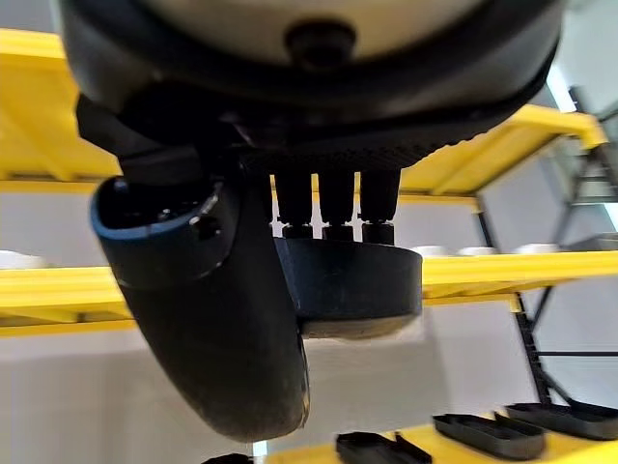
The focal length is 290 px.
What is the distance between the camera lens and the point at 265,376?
0.08m

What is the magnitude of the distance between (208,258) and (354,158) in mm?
46

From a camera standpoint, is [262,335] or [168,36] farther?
[262,335]

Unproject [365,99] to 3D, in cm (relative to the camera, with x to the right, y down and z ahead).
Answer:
(1.0, -2.6, 5.3)

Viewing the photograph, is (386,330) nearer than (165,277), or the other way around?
(165,277)

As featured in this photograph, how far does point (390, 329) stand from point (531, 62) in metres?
0.08

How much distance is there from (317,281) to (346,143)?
0.04 meters

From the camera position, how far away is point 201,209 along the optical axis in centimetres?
5.8

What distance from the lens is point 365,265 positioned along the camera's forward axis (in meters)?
0.09

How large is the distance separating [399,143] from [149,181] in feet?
0.19

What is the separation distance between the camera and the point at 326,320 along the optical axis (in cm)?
8.3

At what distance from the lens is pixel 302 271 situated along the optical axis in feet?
0.29

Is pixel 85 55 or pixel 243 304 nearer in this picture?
pixel 85 55

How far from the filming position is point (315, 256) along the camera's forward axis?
0.09 metres

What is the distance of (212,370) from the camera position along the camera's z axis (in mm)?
73

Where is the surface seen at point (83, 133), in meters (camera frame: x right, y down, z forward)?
(-0.049, -0.023, 0.063)

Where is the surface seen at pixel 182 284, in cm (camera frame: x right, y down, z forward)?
(-2.6, 0.9, 6.1)

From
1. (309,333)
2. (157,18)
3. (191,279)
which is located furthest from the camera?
(309,333)

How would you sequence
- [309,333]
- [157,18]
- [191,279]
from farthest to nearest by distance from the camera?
[309,333] → [191,279] → [157,18]

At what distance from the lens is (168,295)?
62mm

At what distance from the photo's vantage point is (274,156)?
0.228ft

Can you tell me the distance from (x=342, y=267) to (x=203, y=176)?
0.166ft
